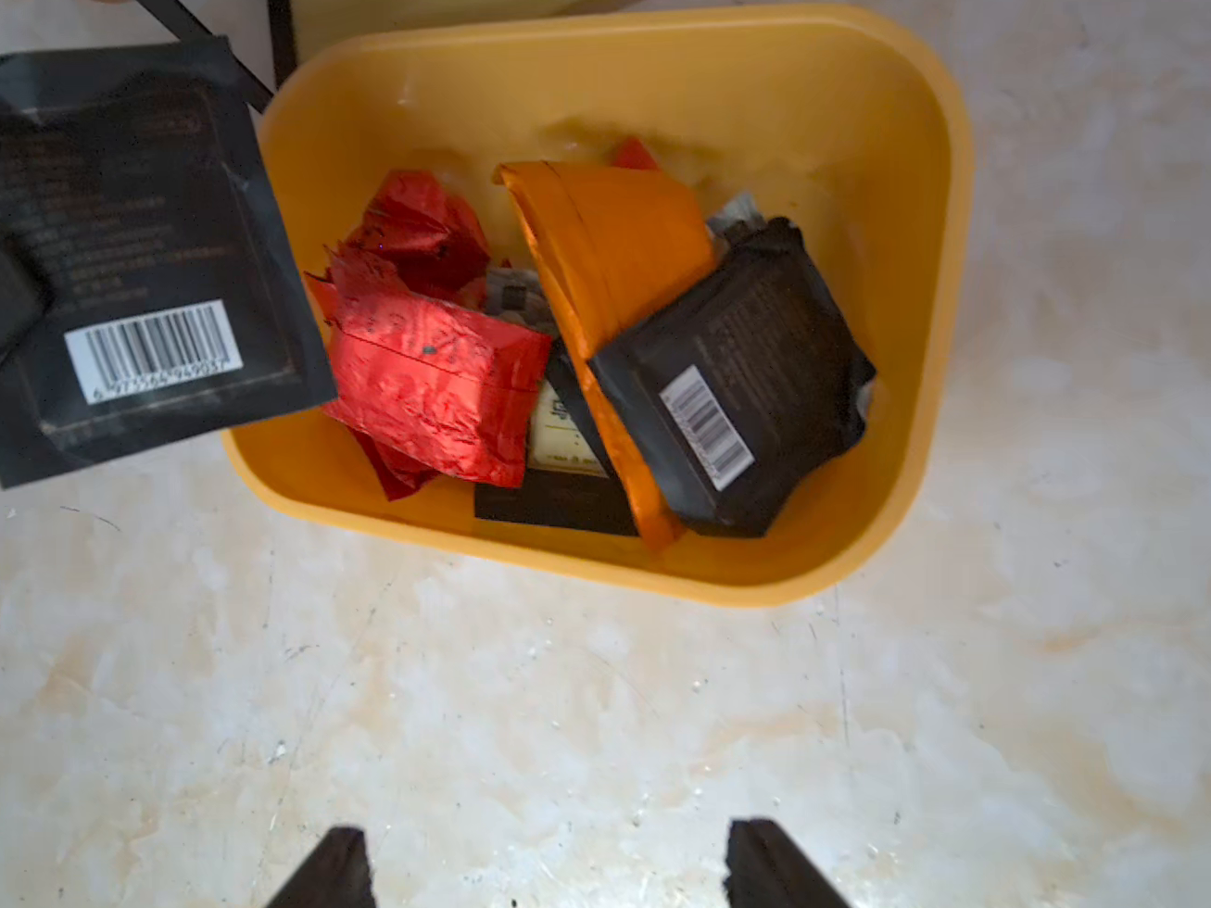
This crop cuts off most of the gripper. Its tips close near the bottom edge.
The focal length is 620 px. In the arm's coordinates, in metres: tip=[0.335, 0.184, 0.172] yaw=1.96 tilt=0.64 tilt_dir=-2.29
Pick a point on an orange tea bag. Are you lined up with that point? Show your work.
Orange tea bag: pixel (615, 224)
Spot straight below the gripper: (674, 700)
Error right in the picture ≈ -0.008 m
Error up in the picture ≈ 0.154 m
Picture right, in the arm's axes = (cos(yaw), sin(yaw)) = (cos(1.96), sin(1.96)) = (-0.379, 0.925)
Picture up, in the arm's axes = (-sin(yaw), cos(yaw)) = (-0.925, -0.379)
Move = error right · picture right + error up · picture up = -0.008 · (-0.379, 0.925) + 0.154 · (-0.925, -0.379) = (-0.139, -0.066) m
New position = tip + move = (0.335, 0.184) + (-0.139, -0.066) = (0.196, 0.118) m
Length of the move = √((-0.139)² + (-0.066)²) = 0.154 m
Lined up (within 0.02 m)? 0.154 ≥ 0.02, so no
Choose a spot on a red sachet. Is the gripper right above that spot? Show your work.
Red sachet: pixel (436, 372)
Spot straight below the gripper: (674, 700)
Error right in the picture ≈ -0.071 m
Error up in the picture ≈ 0.111 m
Picture right, in the arm's axes = (cos(yaw), sin(yaw)) = (cos(1.96), sin(1.96)) = (-0.379, 0.925)
Picture up, in the arm's axes = (-sin(yaw), cos(yaw)) = (-0.925, -0.379)
Move = error right · picture right + error up · picture up = -0.071 · (-0.379, 0.925) + 0.111 · (-0.925, -0.379) = (-0.076, -0.108) m
New position = tip + move = (0.335, 0.184) + (-0.076, -0.108) = (0.259, 0.076) m
Length of the move = √((-0.076)² + (-0.108)²) = 0.132 m
Lined up (within 0.02 m)? 0.132 ≥ 0.02, so no
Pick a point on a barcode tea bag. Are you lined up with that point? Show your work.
Barcode tea bag: pixel (84, 159)
Spot straight below the gripper: (674, 700)
Error right in the picture ≈ -0.115 m
Error up in the picture ≈ 0.135 m
Picture right, in the arm's axes = (cos(yaw), sin(yaw)) = (cos(1.96), sin(1.96)) = (-0.379, 0.925)
Picture up, in the arm's axes = (-sin(yaw), cos(yaw)) = (-0.925, -0.379)
Move = error right · picture right + error up · picture up = -0.115 · (-0.379, 0.925) + 0.135 · (-0.925, -0.379) = (-0.081, -0.158) m
New position = tip + move = (0.335, 0.184) + (-0.081, -0.158) = (0.254, 0.026) m
Length of the move = √((-0.081)² + (-0.158)²) = 0.178 m
Lined up (within 0.02 m)? 0.178 ≥ 0.02, so no
